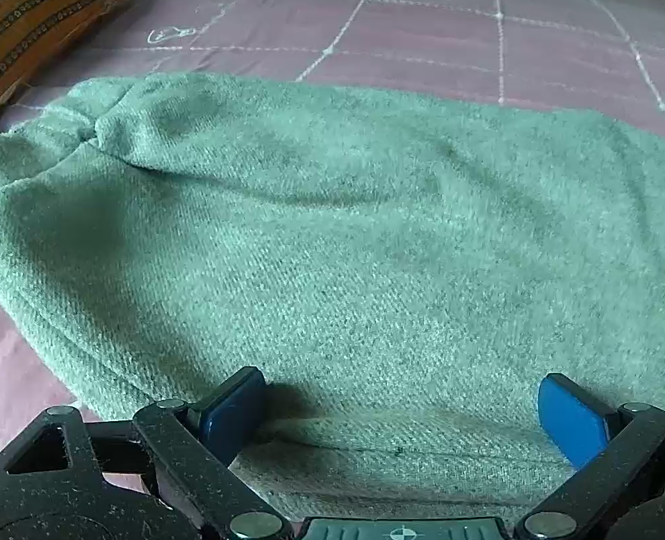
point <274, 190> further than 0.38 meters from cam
No
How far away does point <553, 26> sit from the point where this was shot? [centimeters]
46.4 centimeters
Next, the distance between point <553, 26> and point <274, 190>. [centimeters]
42.0 centimeters
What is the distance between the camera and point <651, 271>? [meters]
0.191 meters
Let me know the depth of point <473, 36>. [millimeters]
433 millimeters
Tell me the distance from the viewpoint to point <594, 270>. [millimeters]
194 millimeters
